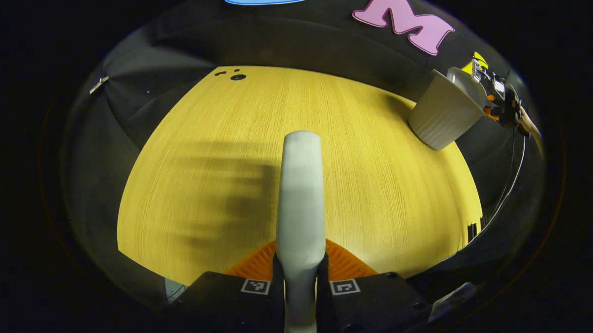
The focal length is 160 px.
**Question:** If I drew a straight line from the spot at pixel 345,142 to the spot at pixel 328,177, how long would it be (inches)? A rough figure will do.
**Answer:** 4

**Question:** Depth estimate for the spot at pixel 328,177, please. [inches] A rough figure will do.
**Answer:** 11

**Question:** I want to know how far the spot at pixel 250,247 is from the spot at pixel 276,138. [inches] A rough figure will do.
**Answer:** 9

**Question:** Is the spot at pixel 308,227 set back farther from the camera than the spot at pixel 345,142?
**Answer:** no

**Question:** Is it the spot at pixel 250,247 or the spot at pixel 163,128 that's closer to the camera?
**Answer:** spot at pixel 250,247

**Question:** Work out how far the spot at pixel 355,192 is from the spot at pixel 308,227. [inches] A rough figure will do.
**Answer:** 7

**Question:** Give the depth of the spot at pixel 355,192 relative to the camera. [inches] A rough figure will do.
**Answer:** 11

